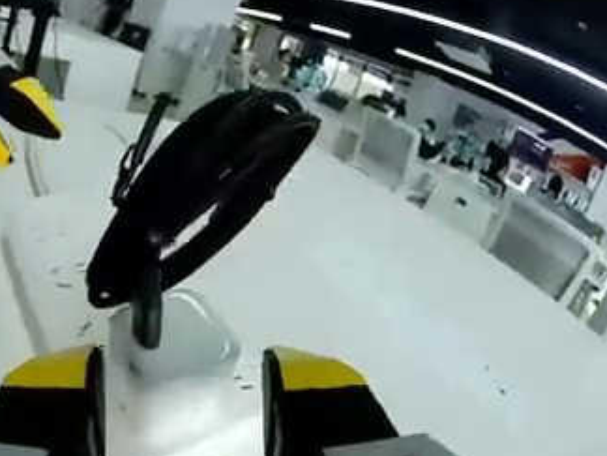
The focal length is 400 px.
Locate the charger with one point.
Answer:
(188, 336)

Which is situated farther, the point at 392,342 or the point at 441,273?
the point at 441,273

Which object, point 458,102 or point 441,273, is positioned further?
point 458,102

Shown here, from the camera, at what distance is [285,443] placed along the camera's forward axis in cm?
7.5

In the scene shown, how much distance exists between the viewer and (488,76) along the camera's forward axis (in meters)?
4.453

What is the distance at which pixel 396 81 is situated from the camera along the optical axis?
4.664 meters

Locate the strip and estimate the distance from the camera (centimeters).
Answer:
(49, 267), 18.5 centimeters

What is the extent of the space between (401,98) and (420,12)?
1089 millimetres

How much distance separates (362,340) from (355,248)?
0.673ft

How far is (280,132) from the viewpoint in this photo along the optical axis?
0.338ft

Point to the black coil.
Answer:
(199, 192)

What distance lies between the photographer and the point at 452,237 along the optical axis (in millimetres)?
859

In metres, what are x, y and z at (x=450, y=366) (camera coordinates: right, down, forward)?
(0.142, 0.127, 0.333)

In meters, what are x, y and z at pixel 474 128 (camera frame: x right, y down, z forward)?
(2.179, -1.108, 4.453)

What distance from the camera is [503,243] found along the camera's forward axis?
1.331 meters

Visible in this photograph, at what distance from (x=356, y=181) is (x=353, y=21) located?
4.429 m

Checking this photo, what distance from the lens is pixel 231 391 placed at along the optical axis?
161mm

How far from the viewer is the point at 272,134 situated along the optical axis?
10.1 cm

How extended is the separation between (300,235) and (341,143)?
2.061 metres

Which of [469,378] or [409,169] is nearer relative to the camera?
[469,378]
